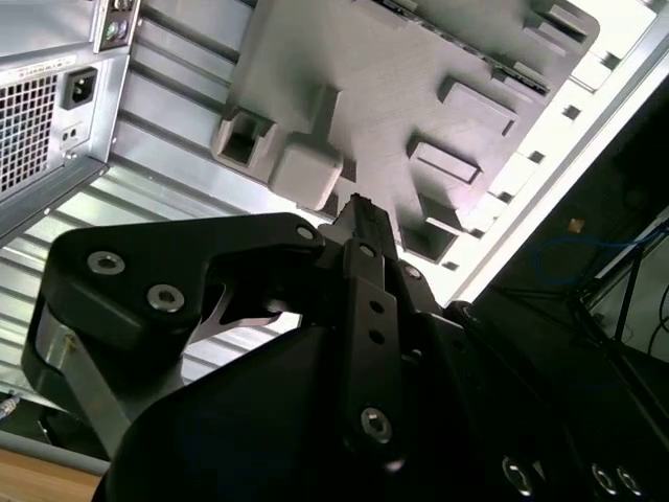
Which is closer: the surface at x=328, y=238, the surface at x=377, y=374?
the surface at x=377, y=374
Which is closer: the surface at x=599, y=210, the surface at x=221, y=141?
the surface at x=221, y=141
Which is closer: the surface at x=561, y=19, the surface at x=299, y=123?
the surface at x=561, y=19
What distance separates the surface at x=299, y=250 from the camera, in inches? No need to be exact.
5 inches
